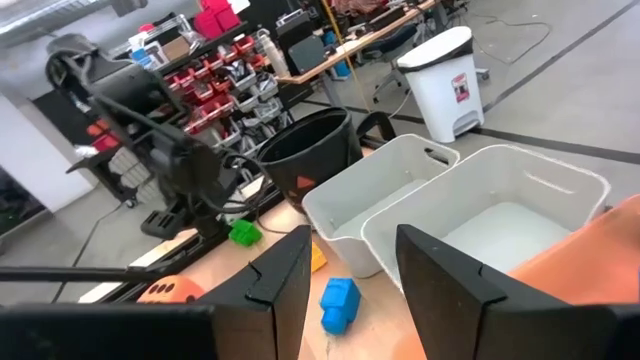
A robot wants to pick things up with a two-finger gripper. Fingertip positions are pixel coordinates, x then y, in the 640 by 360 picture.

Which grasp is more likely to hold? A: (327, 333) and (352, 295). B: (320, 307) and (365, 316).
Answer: B

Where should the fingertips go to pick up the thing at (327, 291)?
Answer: [[317, 306], [367, 319]]

